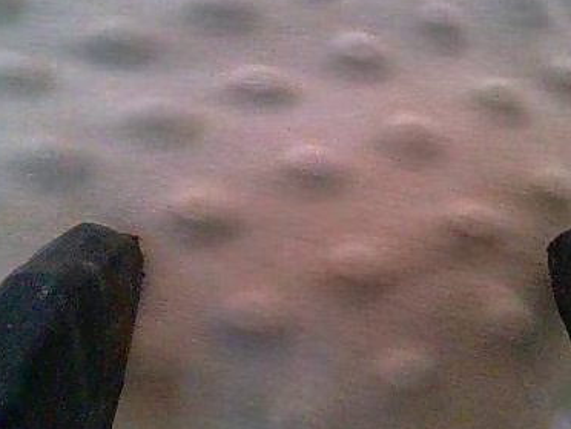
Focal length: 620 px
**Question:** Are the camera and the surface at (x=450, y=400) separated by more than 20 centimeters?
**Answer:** No.

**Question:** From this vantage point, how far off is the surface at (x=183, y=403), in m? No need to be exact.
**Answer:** I'd say 0.10 meters.

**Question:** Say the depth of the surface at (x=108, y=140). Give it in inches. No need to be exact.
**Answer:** Roughly 4 inches.

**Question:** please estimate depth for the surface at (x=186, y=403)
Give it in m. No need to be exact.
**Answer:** Looks like 0.10 meters.

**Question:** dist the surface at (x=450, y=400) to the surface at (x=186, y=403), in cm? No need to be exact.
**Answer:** About 4 centimeters apart.

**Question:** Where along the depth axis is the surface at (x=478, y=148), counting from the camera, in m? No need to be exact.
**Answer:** Its depth is about 0.11 meters.

